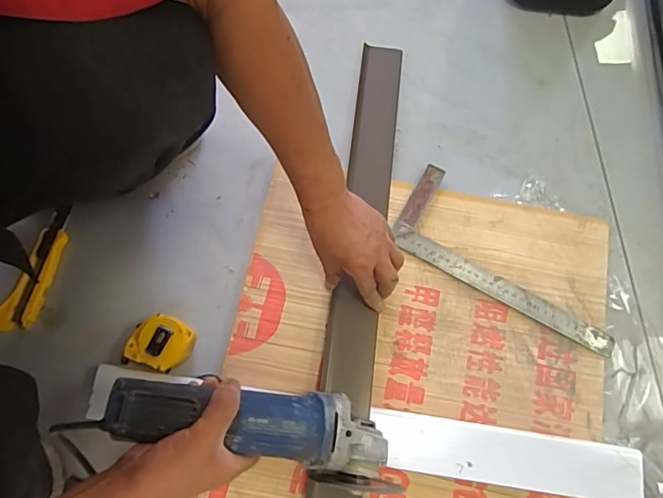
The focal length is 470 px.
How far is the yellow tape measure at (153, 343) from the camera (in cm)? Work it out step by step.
Edge pixels: (129, 335), (191, 352)
Real size ≈ 7.5 cm
Apparent size = √((191 - 129)² + (352 - 335)²) = 64 px
Distance = focal length × real size / apparent size = 470 × 7.5 / 64 = 55.1 cm
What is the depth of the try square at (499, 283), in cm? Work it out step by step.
Edge pixels: (423, 171), (607, 355)
Real size ≈ 33.0 cm
Apparent size = √((607 - 423)² + (355 - 171)²) = 260 px
Distance = focal length × real size / apparent size = 470 × 33.0 / 260 = 59.7 cm
